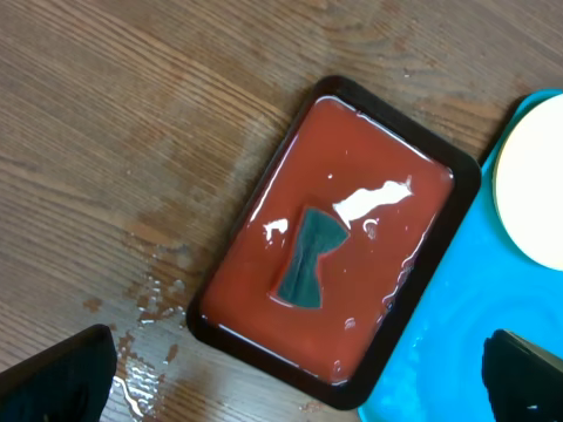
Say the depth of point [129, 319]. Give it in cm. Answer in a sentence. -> The camera sees point [129, 319] at a depth of 36.4 centimeters.
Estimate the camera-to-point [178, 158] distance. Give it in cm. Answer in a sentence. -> Point [178, 158] has a depth from the camera of 36.8 centimeters.
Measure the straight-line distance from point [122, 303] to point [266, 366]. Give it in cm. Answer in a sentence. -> Measured in 3D, the distance from point [122, 303] to point [266, 366] is 15.0 centimeters.
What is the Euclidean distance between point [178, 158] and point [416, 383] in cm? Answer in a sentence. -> The direct distance between point [178, 158] and point [416, 383] works out to 33.3 centimeters.
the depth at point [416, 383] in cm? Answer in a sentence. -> Point [416, 383] lies at roughly 38.9 centimeters from the camera.
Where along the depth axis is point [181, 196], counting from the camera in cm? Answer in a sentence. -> The depth of point [181, 196] is 36.9 centimeters.
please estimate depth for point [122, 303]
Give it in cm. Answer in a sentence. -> Along the camera's viewing axis, point [122, 303] is 36.3 centimeters out.
